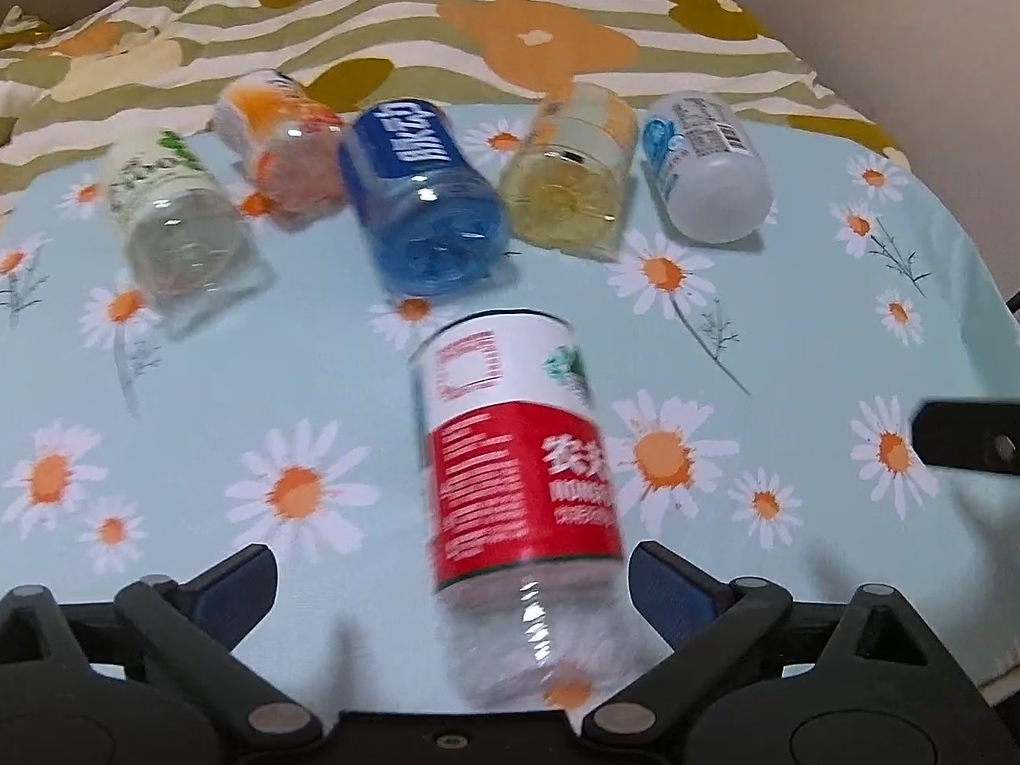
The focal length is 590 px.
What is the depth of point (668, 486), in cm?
22.7
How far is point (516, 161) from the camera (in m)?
0.25
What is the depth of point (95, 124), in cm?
66.1
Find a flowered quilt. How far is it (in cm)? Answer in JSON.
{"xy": [753, 420], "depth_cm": 23.9}
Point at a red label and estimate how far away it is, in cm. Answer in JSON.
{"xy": [518, 488], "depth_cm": 16.7}
